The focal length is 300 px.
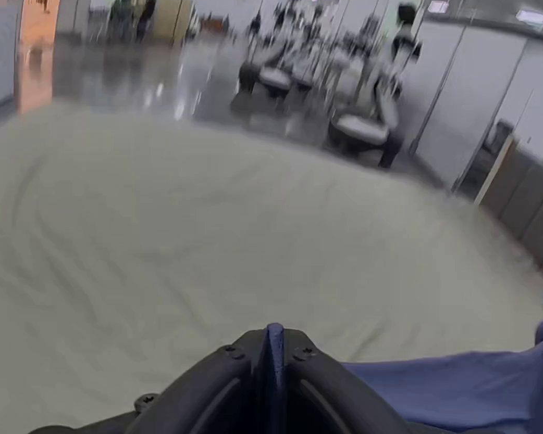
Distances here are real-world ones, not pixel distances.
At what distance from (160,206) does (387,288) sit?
19.05 inches

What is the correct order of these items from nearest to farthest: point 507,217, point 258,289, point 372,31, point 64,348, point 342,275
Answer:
point 64,348 → point 258,289 → point 342,275 → point 507,217 → point 372,31

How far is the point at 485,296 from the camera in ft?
2.05

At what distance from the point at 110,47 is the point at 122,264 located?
6543 mm

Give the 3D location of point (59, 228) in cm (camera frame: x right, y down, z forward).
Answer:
(-36.3, 2.2, 42.6)

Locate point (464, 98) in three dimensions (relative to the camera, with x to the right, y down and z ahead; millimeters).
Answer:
(2102, -1274, 2605)

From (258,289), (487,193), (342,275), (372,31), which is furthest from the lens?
(372,31)

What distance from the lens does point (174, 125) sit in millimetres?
920

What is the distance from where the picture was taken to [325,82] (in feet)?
14.30

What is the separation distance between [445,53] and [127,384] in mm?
4150

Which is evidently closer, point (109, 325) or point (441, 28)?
point (109, 325)

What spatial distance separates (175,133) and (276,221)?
0.46 metres

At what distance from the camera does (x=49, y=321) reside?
0.30 meters

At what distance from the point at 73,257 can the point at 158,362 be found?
21.7 cm

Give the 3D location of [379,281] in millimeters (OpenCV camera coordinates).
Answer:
(220, 134, 572)

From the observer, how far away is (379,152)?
103.52 inches

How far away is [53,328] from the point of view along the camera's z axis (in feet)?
0.96

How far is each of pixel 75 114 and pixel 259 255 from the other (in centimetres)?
78.5

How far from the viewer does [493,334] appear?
20.12 inches

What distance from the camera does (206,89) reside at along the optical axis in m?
3.58

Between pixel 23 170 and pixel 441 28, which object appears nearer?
pixel 23 170

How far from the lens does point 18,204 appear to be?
1.395 feet
